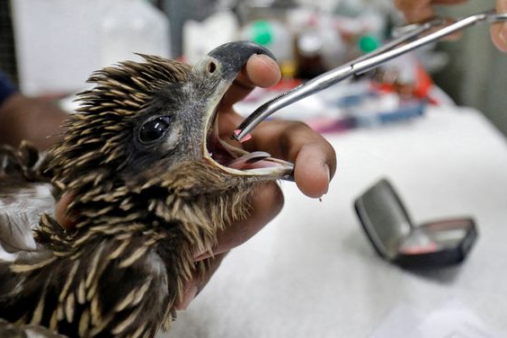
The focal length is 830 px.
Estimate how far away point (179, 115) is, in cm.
34.4
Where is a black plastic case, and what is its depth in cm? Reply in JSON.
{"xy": [411, 236], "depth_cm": 47.0}
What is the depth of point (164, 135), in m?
0.340
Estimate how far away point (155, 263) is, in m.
0.334
